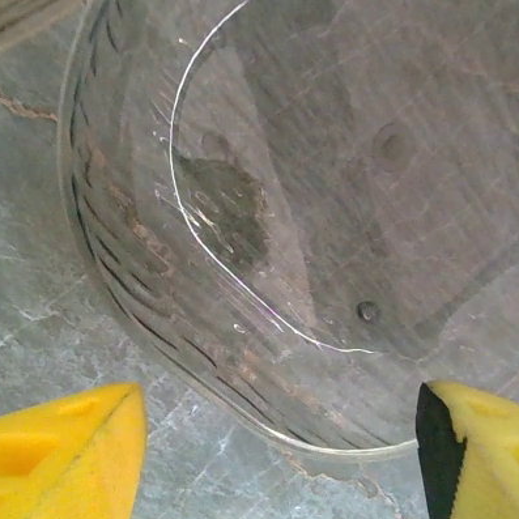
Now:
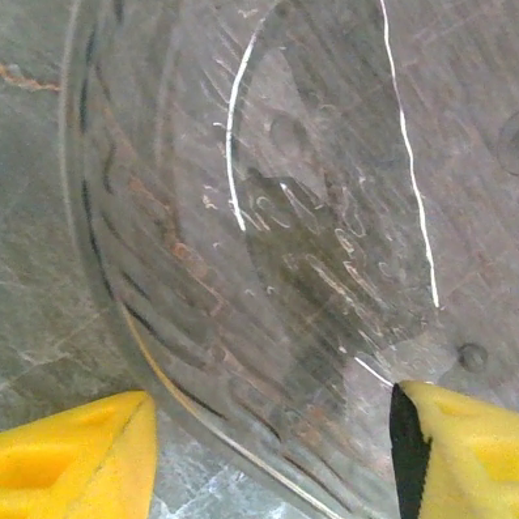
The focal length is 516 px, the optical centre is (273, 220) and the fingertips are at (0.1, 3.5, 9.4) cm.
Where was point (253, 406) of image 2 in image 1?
[203, 348]
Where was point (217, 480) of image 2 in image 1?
[173, 414]
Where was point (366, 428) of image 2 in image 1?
[290, 369]
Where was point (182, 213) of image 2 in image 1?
[140, 203]
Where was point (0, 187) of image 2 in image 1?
[7, 187]
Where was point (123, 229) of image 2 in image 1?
[100, 213]
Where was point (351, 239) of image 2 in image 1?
[267, 222]
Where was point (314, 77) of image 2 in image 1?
[231, 104]
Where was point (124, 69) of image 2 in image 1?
[98, 104]
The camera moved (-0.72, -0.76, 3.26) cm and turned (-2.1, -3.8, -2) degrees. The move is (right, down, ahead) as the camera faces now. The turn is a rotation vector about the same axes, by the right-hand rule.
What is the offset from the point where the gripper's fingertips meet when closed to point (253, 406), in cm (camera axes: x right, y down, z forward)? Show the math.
Same point in image 1: (203, 348)
Lens distortion: small
With the camera's turn undone = (203, 348) rotated by (2.1, 3.8, 2) degrees = (234, 325)
Parallax in y = 325 - 406 = -81 px
Pixels from centre = 325 - 220 = 105 px
Depth = (focal length * move down - pixels from centre * move ahead) / parallax = (516 * (-0.76) - 105 * 3.26) / (-81) = (-392.16 - 342.3) / (-81) = -734.46 / (-81) = 9.1 cm
Right of the camera = (x - centre x) * depth / focal length = (253 - 273) * 9.1 / 516 = -0.4 cm
Down from the camera = (y - centre y) * depth / focal length = (406 - 220) * 9.1 / 516 = 3.3 cm
From the fingertips = (right, down, depth) - fingertips = (-0.4, 3.3, 9.1) - (0.1, 3.5, 9.4) = (-0.5, -0.2, -0.3) cm
Between the fingers? yes
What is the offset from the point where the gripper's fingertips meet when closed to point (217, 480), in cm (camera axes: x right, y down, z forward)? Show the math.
Same point in image 1: (173, 414)
Lens distortion: small
With the camera's turn undone = (173, 414) rotated by (2.1, 3.8, 2) degrees = (203, 388)
Parallax in y = 388 - 480 = -92 px
Pixels from centre = 388 - 220 = 168 px
Depth = (focal length * move down - pixels from centre * move ahead) / parallax = (516 * (-0.76) - 168 * 3.26) / (-92) = (-392.16 - 547.68) / (-92) = -939.84 / (-92) = 10.2 cm
Right of the camera = (x - centre x) * depth / focal length = (217 - 273) * 10.2 / 516 = -1.1 cm
Down from the camera = (y - centre y) * depth / focal length = (480 - 220) * 10.2 / 516 = 5.1 cm
From the fingertips = (right, down, depth) - fingertips = (-1.1, 5.1, 10.2) - (0.1, 3.5, 9.4) = (-1.2, 1.6, 0.8) cm
Between the fingers? no
